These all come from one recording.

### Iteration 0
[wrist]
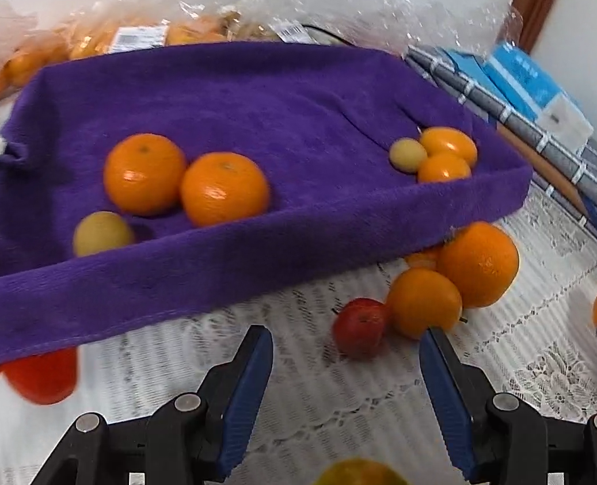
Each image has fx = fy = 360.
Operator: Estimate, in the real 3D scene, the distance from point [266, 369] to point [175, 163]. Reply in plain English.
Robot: Somewhere around 102 mm.
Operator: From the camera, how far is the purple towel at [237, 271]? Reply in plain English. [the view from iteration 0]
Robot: It's roughly 134 mm from the lens.
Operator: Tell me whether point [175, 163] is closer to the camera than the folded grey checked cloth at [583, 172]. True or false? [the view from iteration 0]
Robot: True

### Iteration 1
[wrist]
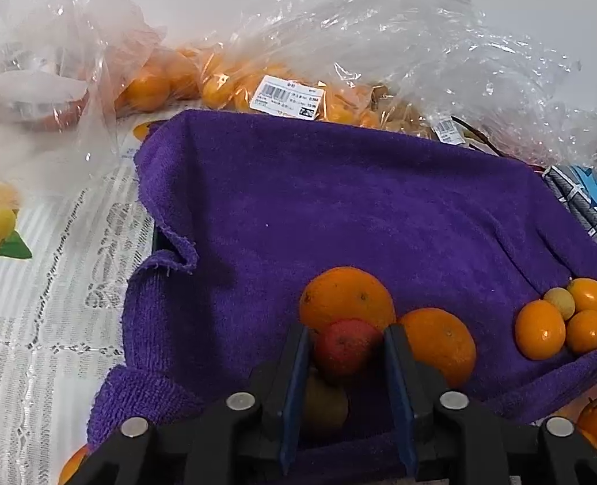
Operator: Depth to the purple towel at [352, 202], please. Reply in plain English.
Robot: That's 236 mm.
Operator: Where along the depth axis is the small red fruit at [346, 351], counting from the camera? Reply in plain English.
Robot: Estimated at 110 mm.
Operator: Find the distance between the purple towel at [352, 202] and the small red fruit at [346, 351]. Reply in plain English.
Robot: Close to 142 mm.

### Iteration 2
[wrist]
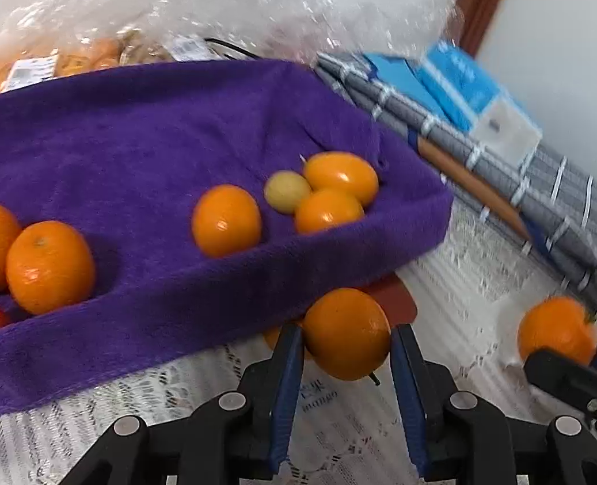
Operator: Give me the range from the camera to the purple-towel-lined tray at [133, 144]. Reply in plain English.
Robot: The camera is 214 mm from the purple-towel-lined tray at [133, 144].
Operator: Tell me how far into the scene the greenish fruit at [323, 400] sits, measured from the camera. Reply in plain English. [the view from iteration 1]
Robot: Around 114 mm.

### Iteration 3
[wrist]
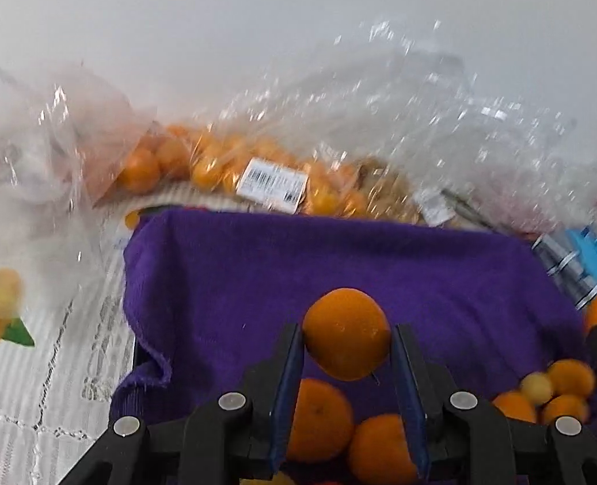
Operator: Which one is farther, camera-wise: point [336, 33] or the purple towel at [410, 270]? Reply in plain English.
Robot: I think point [336, 33].
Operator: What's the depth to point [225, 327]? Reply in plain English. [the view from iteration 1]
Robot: That's 152 mm.
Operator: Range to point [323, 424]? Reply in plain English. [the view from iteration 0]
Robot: It's roughly 119 mm from the lens.
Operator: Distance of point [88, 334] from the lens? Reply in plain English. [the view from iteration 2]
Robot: Approximately 98 mm.
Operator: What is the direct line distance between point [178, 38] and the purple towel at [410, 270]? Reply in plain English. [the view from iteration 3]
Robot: It's about 328 mm.
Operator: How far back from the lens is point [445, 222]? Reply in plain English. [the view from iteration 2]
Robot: Maybe 200 mm.
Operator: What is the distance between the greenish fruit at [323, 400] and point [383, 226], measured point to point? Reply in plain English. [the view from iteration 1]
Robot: 136 mm
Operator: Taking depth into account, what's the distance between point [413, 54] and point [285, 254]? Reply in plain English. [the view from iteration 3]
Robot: Around 275 mm.
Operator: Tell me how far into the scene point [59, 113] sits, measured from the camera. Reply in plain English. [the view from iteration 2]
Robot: That's 207 mm.
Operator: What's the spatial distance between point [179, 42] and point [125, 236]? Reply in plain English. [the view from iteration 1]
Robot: About 246 mm, straight-line.
